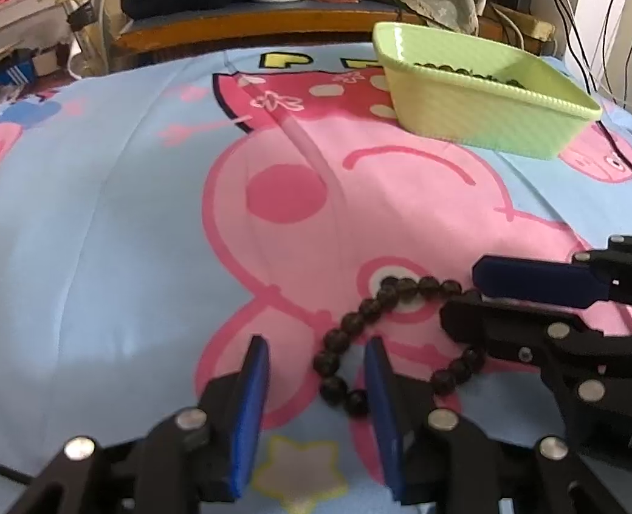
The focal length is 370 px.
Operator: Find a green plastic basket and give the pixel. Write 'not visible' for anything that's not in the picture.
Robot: (x=485, y=121)
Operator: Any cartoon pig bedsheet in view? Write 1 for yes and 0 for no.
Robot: 1
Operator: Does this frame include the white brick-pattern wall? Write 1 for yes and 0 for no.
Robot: 0
